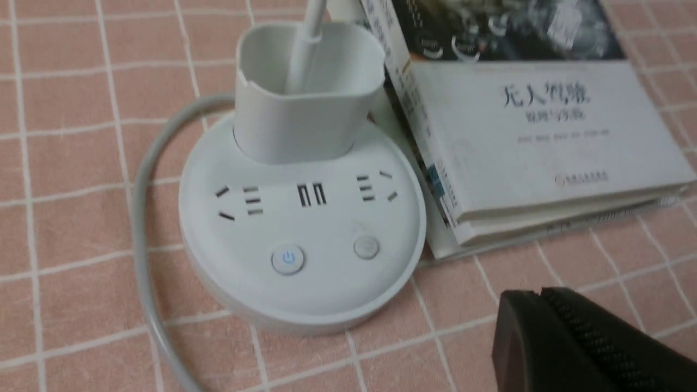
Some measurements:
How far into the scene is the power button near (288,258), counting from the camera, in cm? 24.4 cm or so.
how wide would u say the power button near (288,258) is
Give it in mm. My estimate is 16 mm.
